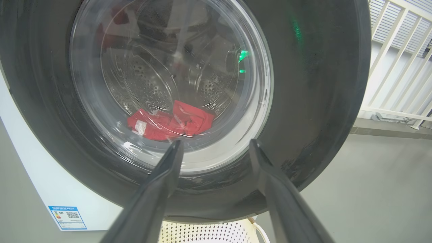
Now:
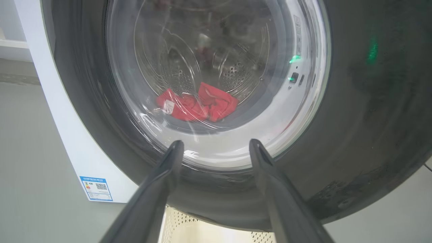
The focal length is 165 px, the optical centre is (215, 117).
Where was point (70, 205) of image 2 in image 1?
[38, 238]
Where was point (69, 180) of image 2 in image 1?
[37, 210]
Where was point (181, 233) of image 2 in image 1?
out of view
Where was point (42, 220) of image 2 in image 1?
out of view
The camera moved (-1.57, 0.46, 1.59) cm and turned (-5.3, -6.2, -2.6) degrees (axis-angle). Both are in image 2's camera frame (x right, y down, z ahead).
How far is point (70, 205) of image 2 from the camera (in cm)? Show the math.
In image 1: (38, 238)
Lens distortion: too large to triangulate
Depth ≈ 46.2 cm
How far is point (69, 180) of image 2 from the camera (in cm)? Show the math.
In image 1: (37, 210)
Lens distortion: too large to triangulate
Depth ≈ 52.6 cm
